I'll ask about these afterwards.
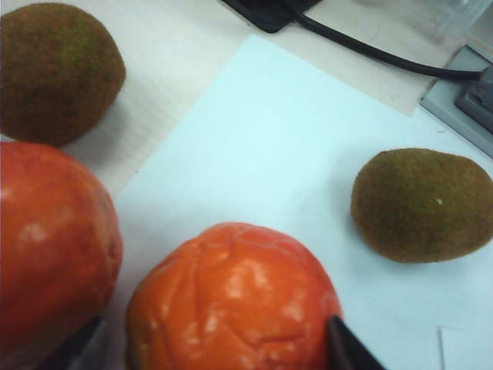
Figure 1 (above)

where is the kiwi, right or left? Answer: Right.
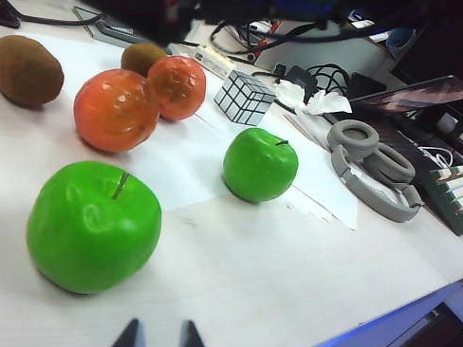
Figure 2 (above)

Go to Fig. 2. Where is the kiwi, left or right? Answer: Left.
